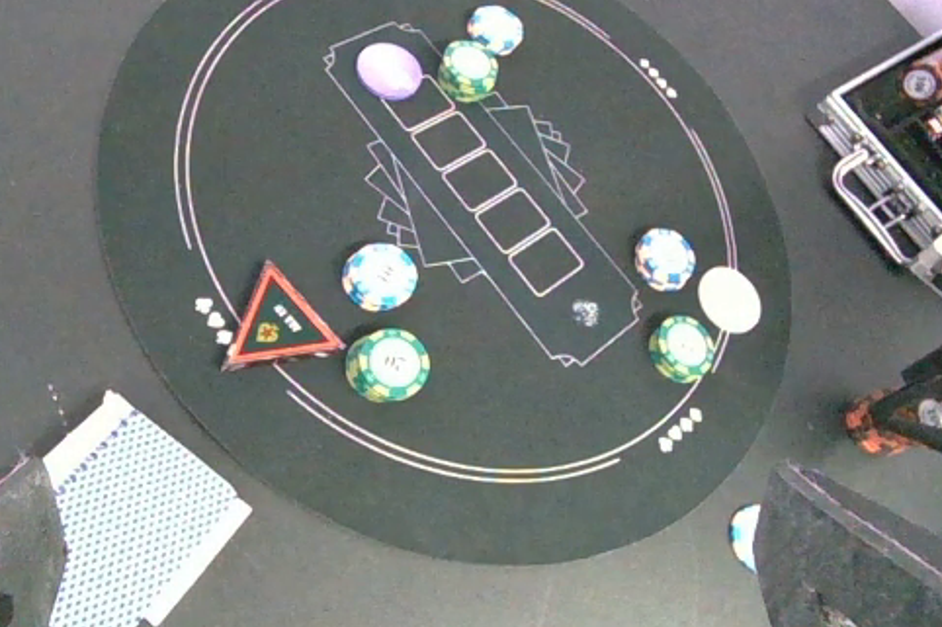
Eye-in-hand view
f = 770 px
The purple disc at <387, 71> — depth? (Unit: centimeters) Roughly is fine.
53 cm
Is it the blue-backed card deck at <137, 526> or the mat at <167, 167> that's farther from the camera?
the mat
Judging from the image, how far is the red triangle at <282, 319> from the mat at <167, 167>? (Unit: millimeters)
120 mm
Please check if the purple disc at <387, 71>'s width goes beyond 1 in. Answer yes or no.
yes
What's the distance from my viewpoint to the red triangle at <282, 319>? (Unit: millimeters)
427 mm
